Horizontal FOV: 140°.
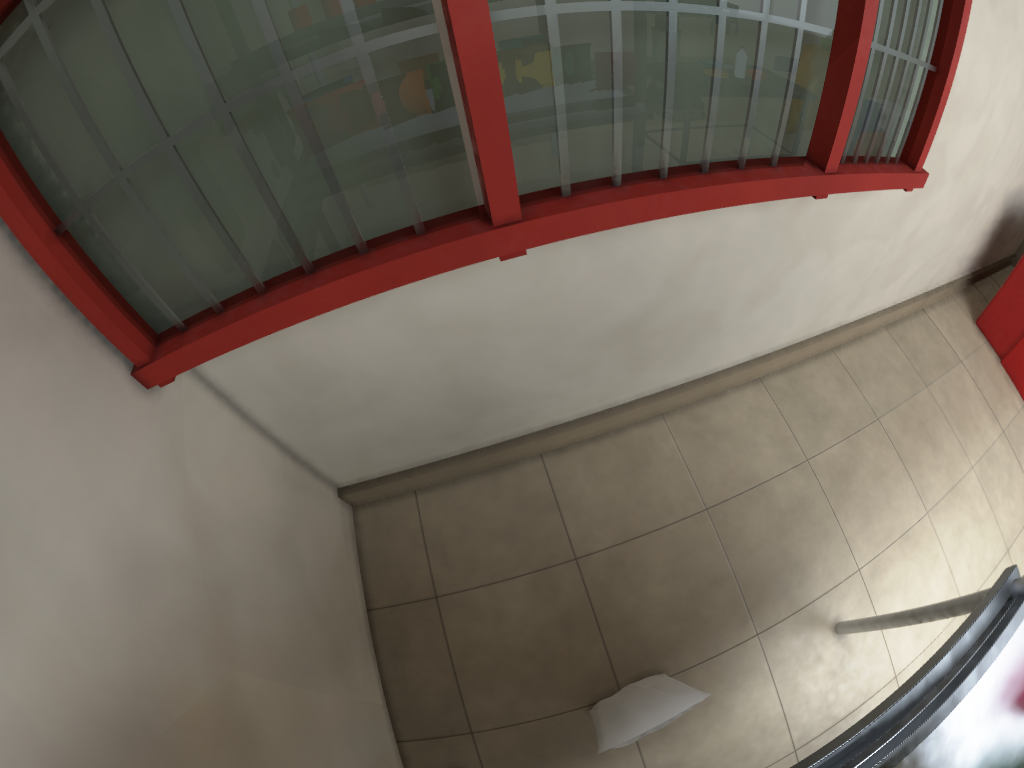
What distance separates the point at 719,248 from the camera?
1048mm

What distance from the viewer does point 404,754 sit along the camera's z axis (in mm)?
1087

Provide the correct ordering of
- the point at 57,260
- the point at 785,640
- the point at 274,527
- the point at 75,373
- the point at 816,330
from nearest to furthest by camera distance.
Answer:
the point at 57,260 < the point at 75,373 < the point at 274,527 < the point at 785,640 < the point at 816,330

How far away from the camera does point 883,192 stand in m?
0.968

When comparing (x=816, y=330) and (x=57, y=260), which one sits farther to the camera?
(x=816, y=330)

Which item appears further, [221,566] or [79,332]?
[221,566]

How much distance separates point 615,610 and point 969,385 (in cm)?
258.4

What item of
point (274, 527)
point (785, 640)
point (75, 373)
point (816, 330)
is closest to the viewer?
point (75, 373)

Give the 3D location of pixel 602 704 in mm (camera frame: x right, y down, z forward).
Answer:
(268, 950, 971)

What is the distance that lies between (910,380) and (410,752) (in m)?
2.972

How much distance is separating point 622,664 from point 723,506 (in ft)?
2.364

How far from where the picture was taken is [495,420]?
147.4cm

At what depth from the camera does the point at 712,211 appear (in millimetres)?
930

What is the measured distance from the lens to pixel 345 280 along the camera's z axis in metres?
0.663

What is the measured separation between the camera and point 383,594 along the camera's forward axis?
4.776ft

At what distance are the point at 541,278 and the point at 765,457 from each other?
128.3 centimetres

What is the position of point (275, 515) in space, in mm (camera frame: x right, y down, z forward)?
(-711, 395, 1081)

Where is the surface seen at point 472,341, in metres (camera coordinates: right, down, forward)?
(-0.105, -0.113, 1.108)

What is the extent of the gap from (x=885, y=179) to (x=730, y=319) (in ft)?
2.464

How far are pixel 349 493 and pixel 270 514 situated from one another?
1.715 ft

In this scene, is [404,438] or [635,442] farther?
[635,442]

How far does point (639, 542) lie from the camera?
57.22 inches

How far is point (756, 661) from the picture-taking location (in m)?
1.116
